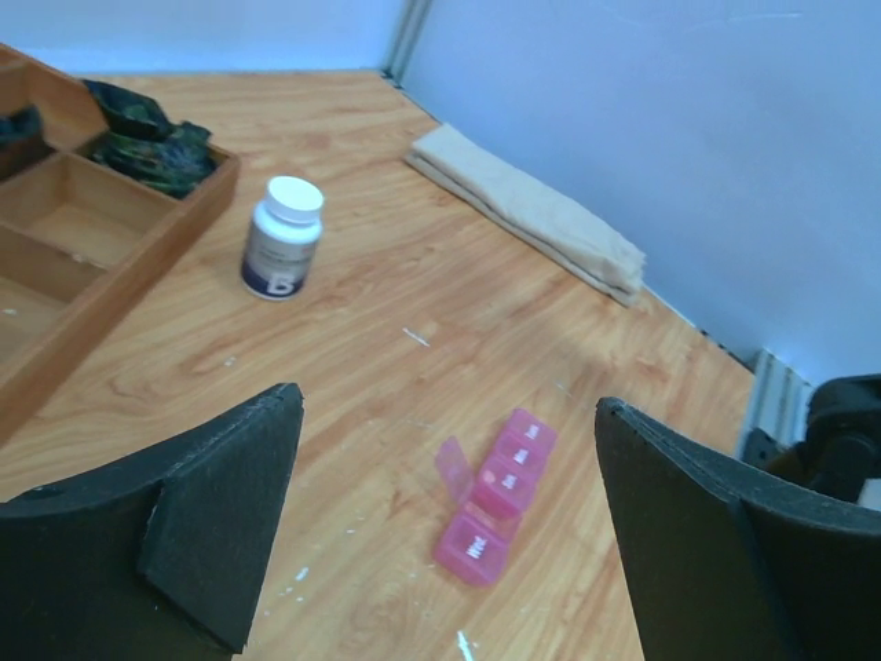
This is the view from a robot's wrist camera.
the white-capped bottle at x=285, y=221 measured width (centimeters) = 4.8
